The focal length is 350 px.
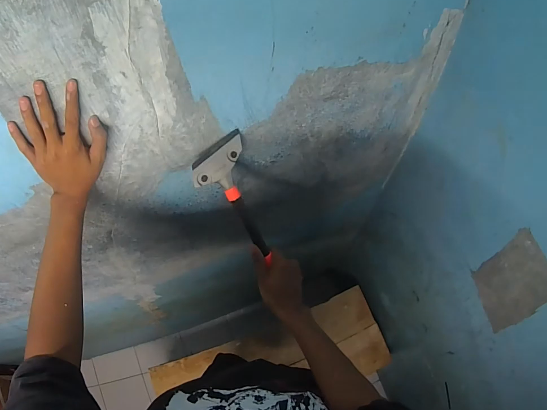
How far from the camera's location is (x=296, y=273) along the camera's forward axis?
0.612m

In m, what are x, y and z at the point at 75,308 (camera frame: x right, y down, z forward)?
(-0.239, 0.136, 0.370)

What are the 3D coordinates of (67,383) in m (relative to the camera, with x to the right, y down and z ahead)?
(-0.207, 0.201, 0.291)

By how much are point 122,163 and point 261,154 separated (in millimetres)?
264

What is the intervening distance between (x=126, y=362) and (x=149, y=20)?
6.638 feet

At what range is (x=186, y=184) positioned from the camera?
2.043 ft

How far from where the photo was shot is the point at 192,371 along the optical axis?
136.4cm

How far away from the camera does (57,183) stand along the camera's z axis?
40.6 centimetres

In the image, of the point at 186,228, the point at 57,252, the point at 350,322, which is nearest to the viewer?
the point at 57,252

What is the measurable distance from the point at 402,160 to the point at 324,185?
11.55 inches

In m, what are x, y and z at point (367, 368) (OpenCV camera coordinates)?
(0.503, 0.779, 1.526)

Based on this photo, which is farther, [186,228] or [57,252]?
[186,228]

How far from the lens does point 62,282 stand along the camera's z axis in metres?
0.359

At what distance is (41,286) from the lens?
34.7 cm

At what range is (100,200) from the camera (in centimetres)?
54.1

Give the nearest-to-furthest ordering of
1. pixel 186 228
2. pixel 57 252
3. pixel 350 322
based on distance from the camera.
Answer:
1. pixel 57 252
2. pixel 186 228
3. pixel 350 322

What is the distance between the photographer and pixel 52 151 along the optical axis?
36.7 cm

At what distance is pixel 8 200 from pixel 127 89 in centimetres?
27.4

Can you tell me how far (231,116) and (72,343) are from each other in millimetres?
395

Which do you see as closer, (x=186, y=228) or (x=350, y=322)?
(x=186, y=228)

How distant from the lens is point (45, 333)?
322mm

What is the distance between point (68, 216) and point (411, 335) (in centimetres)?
145.9

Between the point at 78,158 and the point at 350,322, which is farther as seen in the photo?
the point at 350,322
